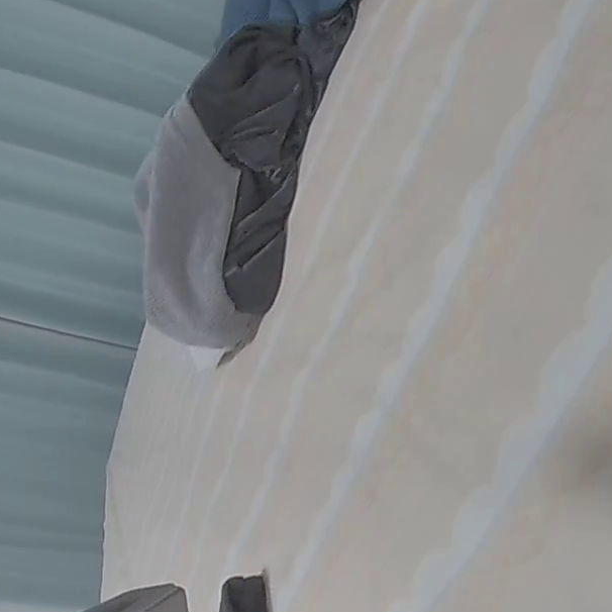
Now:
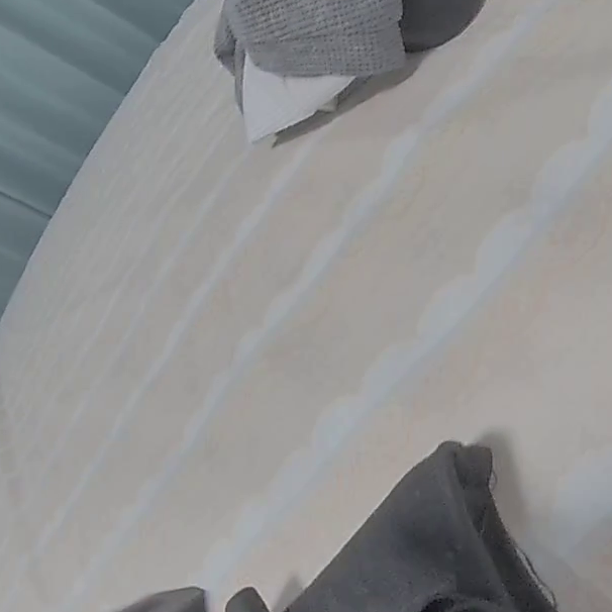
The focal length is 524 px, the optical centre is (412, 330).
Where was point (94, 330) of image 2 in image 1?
[158, 477]
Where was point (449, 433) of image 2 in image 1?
[247, 570]
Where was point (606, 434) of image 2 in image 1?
[285, 574]
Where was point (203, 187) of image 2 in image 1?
[195, 383]
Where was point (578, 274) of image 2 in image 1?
[282, 494]
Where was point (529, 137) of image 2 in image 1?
[278, 405]
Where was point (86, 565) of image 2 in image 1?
out of view
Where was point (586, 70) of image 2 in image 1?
[295, 361]
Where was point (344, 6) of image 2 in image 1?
[198, 318]
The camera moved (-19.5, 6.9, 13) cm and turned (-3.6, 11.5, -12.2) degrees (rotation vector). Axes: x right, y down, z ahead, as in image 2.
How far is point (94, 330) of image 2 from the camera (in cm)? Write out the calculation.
Same point in image 1: (158, 477)
Lens distortion: too large to triangulate
Depth: about 43.8 cm
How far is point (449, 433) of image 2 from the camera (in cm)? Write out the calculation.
Same point in image 1: (247, 570)
Lens distortion: too large to triangulate
Depth: about 15.3 cm
